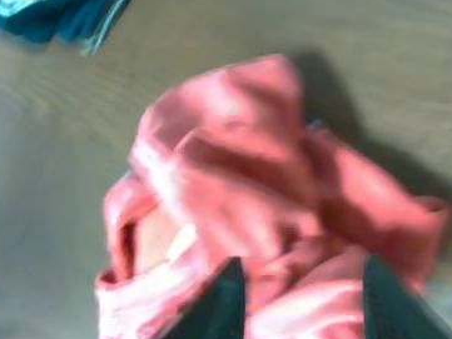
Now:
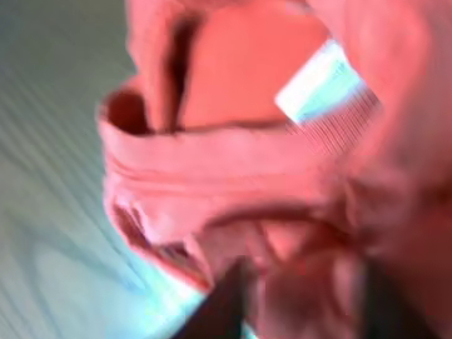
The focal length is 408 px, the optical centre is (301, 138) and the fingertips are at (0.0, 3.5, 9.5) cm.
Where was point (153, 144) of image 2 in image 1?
[120, 288]
